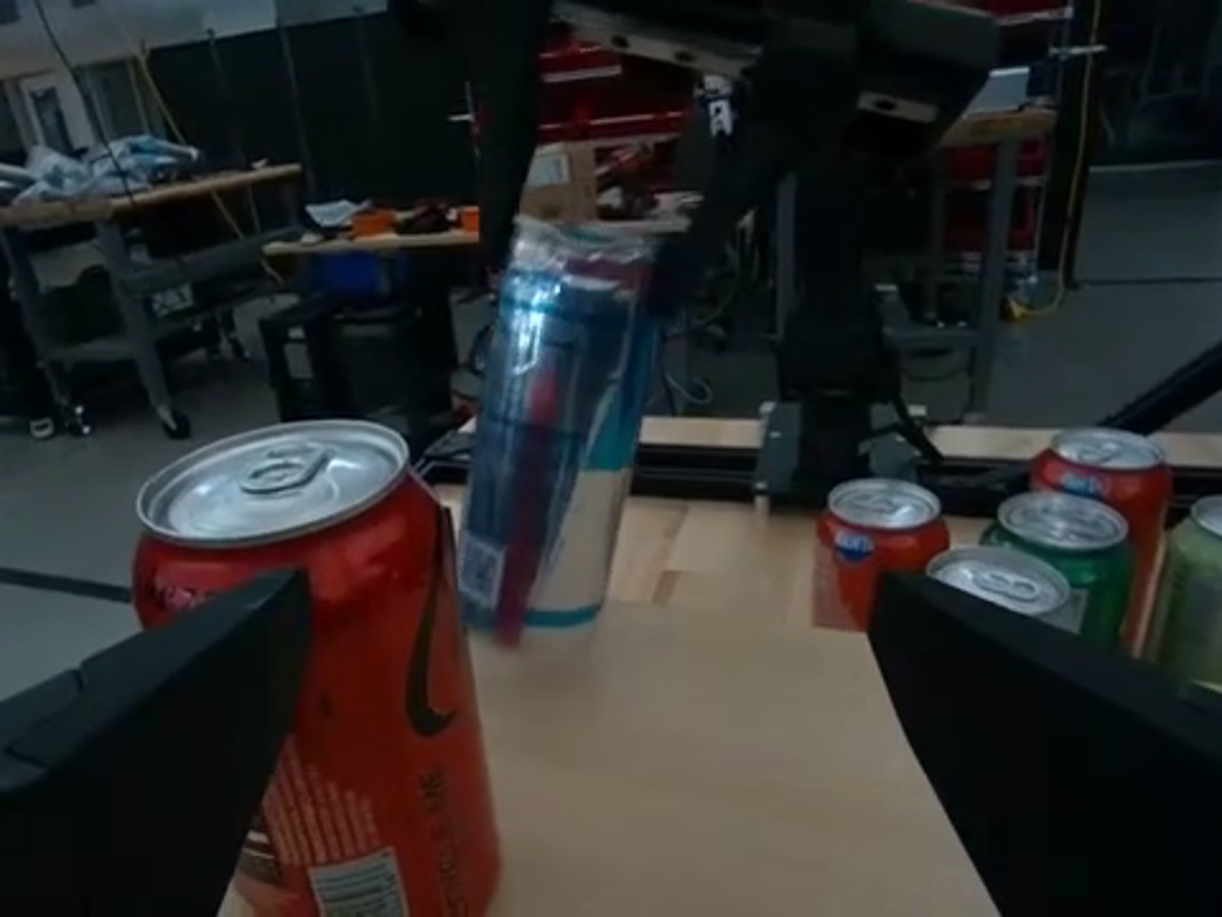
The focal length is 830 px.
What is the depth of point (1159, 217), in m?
4.51
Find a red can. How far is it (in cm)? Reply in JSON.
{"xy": [296, 495], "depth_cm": 15.9}
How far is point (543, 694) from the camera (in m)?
0.29
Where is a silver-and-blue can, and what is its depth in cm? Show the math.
Location: (574, 342)
Opposite edges: (521, 637), (593, 238)
Apparent size = sqrt((593 - 521)^2 + (637 - 238)^2) = 405 px
Real size ≈ 12.8 cm
Depth = focal length * real size / apparent size = 830 * 12.8 / 405 = 26.2 cm
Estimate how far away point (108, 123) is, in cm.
465.9
